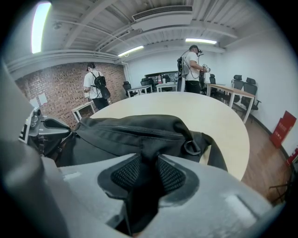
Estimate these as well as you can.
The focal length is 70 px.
Pixel [148, 104] and pixel [174, 112] differ in depth, and the closer of them is pixel [174, 112].
The camera is separated from pixel [103, 64] by 2.50 m.
Along the camera's viewing axis, pixel [101, 68] is 2.45 m out.
The depth of pixel [113, 83] is 3.27 m.
Pixel [142, 74] appears at a camera distance of 4.01 m.
In this image, the depth of pixel [134, 65] is roughly 3.68 m.
